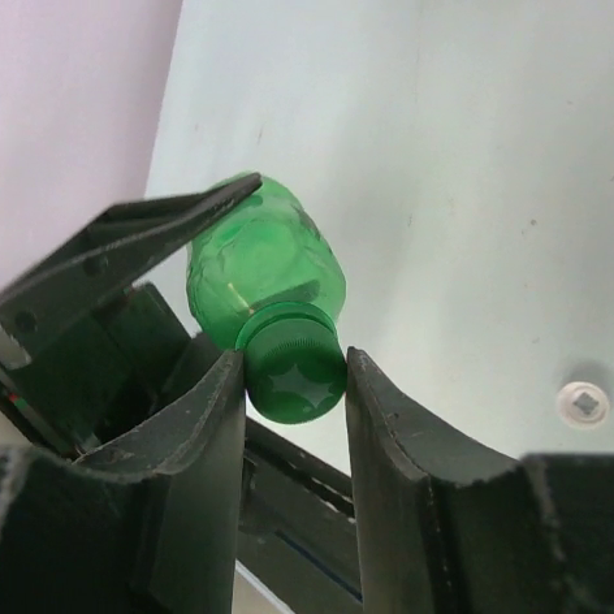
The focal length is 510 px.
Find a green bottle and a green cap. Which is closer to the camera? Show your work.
Green bottle: at (264, 285), depth ~ 16.4 cm
Green cap: at (297, 367), depth ~ 13.5 cm
Depths: 13.5 < 16.4
Answer: green cap
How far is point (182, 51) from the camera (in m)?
0.71
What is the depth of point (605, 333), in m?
0.33
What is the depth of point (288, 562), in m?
0.50
